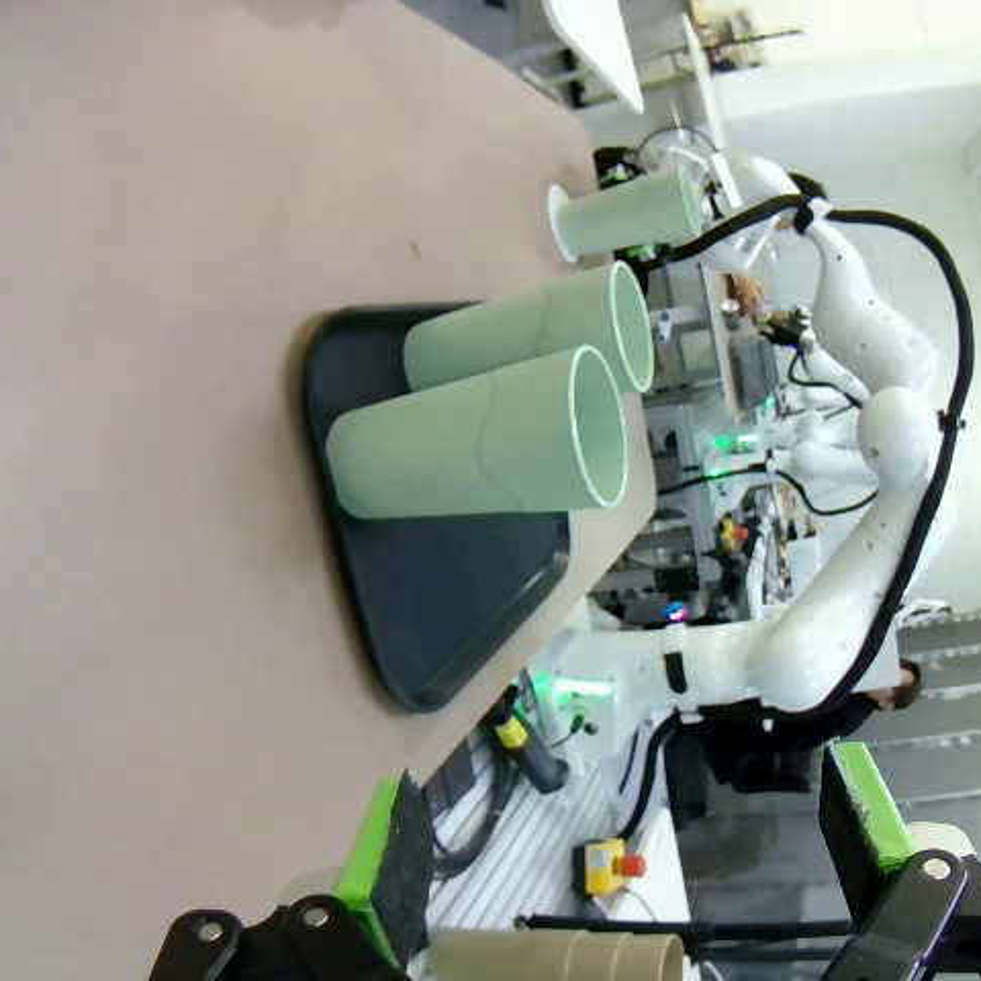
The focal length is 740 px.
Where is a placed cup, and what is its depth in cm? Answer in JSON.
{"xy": [595, 307], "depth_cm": 43.6}
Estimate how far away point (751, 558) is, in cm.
248.0
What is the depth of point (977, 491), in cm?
486.7
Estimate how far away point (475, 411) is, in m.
0.371
